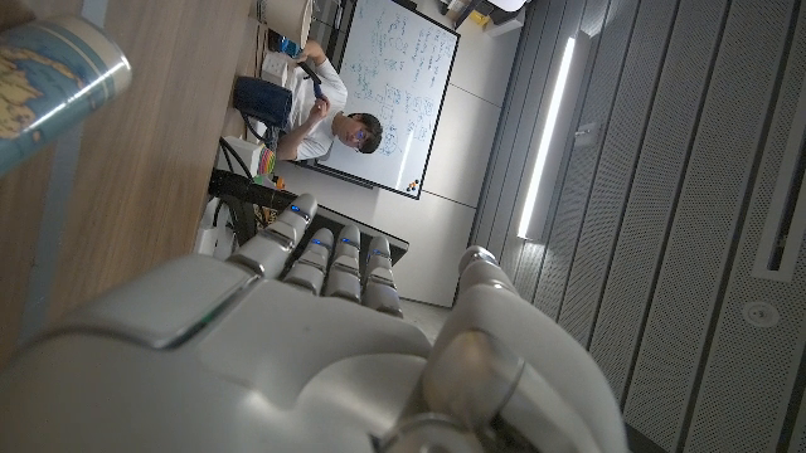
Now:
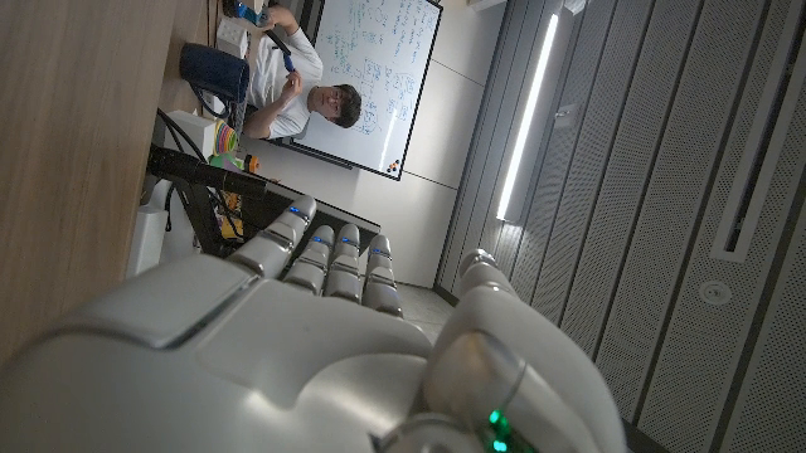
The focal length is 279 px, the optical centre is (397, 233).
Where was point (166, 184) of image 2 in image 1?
[216, 202]
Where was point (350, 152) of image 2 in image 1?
[371, 173]
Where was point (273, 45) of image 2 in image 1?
[305, 75]
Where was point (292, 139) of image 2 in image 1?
[317, 160]
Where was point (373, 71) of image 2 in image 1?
[393, 95]
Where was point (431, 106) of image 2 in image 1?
[449, 127]
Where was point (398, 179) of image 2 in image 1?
[417, 198]
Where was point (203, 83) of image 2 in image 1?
[252, 111]
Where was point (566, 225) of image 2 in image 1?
[591, 244]
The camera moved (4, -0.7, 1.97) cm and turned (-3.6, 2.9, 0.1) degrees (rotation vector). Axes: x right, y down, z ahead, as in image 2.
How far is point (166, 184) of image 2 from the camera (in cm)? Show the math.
Same point in image 1: (216, 202)
Lens distortion: small
Without the rotation = (216, 202) rotated by (3.6, -2.9, -0.1) degrees = (193, 183)
Disparity in x = 193 - 166 = 27 px
Pixels from centre = 193 - 397 = -204 px
Depth = (focal length * move right - pixels from centre * move ahead) / disparity = (279 * 4 - (-204) * 1.97) / 27 = (1116 - (-401.88)) / 27 = 1517.88 / 27 = 56.2 cm
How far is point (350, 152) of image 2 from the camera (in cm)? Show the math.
Same point in image 1: (371, 173)
Lens distortion: small
Without the rotation = (371, 173) rotated by (3.6, -2.9, -0.1) degrees = (356, 154)
Disparity in x = 356 - 350 = 6 px, too small to triangulate
Estimated depth ~ 196.0 cm
